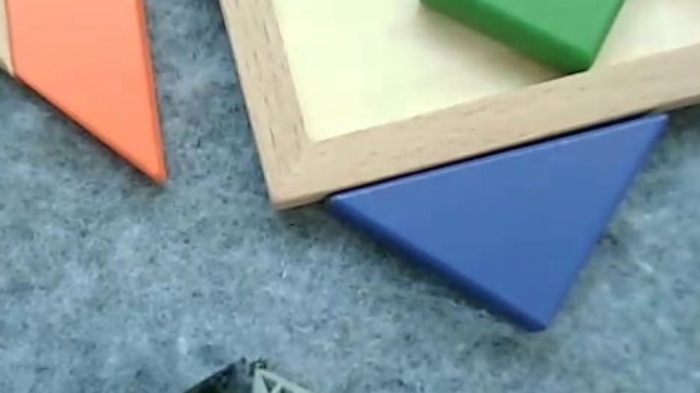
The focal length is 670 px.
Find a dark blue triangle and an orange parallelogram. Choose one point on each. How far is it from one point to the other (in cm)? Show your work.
Dark blue triangle: at (510, 223), depth ≈ 12.3 cm
Orange parallelogram: at (82, 54), depth ≈ 12.8 cm
Difference in the image plane ≈ 8.6 cm
Depth difference = 12.8 - 12.3 = 0.5 cm
Straight-line distance = √(difference in the image plane² + depth difference²) = √(8.6² + 0.5²) = 8.6 cm
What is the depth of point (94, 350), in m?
0.133
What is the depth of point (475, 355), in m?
0.131
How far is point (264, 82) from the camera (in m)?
0.128
